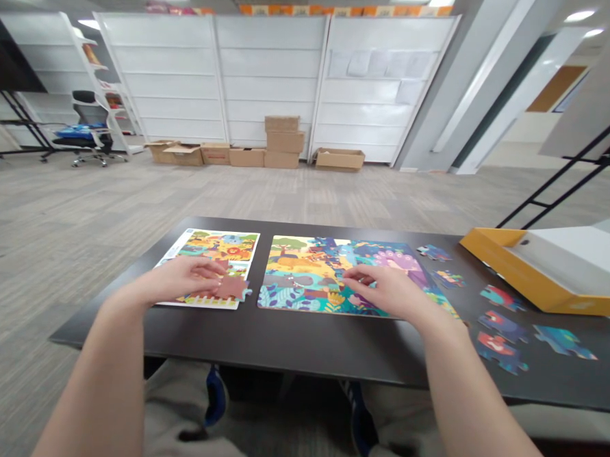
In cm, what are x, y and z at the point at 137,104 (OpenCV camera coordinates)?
(-202.4, -197.3, 230.1)

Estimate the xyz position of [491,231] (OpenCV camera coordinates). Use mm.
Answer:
(407, 8, 521)

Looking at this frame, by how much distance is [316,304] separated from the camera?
0.34 metres

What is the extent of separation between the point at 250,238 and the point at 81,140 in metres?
3.18

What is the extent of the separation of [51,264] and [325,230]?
1.69 meters

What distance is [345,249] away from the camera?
482 millimetres

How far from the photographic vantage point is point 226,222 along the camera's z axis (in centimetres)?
151.3

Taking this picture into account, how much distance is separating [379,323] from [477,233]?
14.60 inches

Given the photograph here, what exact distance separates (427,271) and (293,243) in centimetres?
27.5

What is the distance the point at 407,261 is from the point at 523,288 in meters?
0.19

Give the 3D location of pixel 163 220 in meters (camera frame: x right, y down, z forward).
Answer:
(-1.066, -0.081, 1.481)

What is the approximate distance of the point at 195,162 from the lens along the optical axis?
8.318 ft

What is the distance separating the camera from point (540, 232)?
53.5cm

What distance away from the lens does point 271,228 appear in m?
1.52

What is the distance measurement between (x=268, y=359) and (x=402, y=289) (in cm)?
21.3

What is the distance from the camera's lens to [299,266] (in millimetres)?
419

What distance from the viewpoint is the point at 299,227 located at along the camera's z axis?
5.081ft

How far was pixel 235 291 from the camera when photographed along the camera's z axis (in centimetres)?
34.1
